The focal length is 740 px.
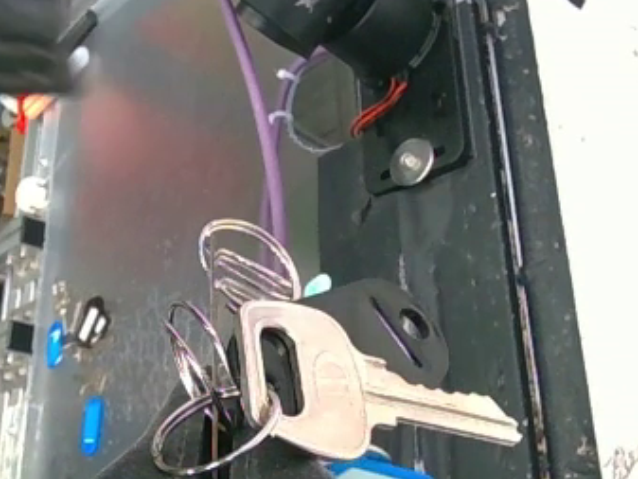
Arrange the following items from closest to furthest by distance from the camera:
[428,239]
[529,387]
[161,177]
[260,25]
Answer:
[529,387] < [260,25] < [428,239] < [161,177]

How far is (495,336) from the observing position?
0.387 meters

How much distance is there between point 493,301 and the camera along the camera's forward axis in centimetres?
39.5

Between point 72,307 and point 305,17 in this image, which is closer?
point 305,17

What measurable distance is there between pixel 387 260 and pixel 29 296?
0.466 m

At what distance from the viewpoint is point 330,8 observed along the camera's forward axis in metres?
0.394

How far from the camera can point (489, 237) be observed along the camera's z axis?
0.408 meters

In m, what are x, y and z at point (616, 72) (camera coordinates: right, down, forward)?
(0.147, -0.082, 0.387)

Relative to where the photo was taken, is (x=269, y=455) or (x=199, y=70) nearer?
(x=269, y=455)

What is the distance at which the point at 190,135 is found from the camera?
636mm

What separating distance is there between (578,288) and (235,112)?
1.066 feet

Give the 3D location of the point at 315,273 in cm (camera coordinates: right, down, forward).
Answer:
(-0.3, 2.2, 48.3)

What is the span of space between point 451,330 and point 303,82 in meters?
0.234

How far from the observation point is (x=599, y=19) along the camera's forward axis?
1.323 ft

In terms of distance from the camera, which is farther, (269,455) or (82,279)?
(82,279)

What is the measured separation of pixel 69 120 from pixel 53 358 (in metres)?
0.284

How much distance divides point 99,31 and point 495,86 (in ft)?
1.769

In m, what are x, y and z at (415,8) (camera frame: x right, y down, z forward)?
(0.055, -0.133, 0.443)

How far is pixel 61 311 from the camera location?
70.0 cm

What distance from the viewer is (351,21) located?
0.425m

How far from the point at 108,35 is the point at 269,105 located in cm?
33.3

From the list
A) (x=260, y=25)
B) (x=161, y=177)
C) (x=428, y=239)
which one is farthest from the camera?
(x=161, y=177)

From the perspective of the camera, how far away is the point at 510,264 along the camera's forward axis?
0.398 metres
